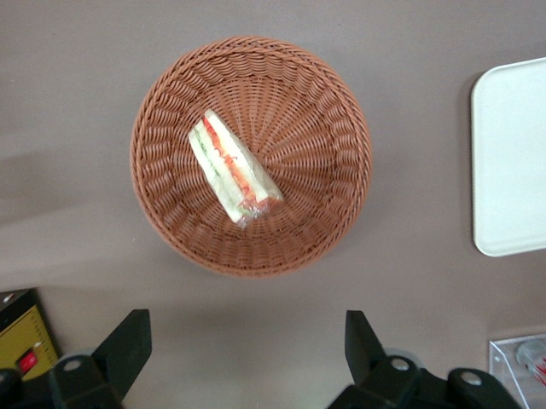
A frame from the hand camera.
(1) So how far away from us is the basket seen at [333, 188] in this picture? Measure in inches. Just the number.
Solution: 17.6
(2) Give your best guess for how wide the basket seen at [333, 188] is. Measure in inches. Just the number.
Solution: 11.4
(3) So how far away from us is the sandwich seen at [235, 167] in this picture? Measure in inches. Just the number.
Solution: 14.1
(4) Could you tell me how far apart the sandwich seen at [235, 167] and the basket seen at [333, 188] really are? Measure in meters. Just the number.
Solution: 0.151
